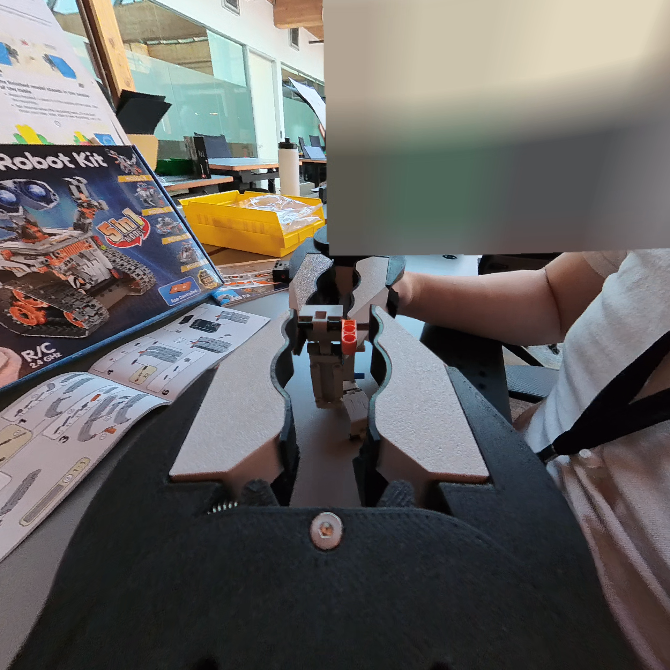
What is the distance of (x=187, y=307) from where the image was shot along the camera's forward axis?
1.427ft

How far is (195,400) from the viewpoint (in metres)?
0.082

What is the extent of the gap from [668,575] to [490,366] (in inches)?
7.62

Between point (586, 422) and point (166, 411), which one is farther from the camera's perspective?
point (586, 422)

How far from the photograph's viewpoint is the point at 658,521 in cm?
15.2

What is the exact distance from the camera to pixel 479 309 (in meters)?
0.340

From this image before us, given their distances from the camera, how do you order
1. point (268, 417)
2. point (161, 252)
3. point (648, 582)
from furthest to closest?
point (161, 252)
point (648, 582)
point (268, 417)

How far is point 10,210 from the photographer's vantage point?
28.4cm

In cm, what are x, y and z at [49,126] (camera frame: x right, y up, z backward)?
(-40.5, 29.6, -39.8)

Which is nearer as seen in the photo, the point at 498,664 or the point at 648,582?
the point at 498,664

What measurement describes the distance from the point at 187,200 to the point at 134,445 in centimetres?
77.0

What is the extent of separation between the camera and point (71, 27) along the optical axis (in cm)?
289.8

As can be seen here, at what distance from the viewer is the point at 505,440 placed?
0.070 meters

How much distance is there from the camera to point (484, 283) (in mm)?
343

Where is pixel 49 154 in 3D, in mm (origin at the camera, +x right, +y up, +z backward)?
(-324, 205, -319)

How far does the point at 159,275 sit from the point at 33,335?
14.2 centimetres

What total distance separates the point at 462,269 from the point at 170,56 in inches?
226.57
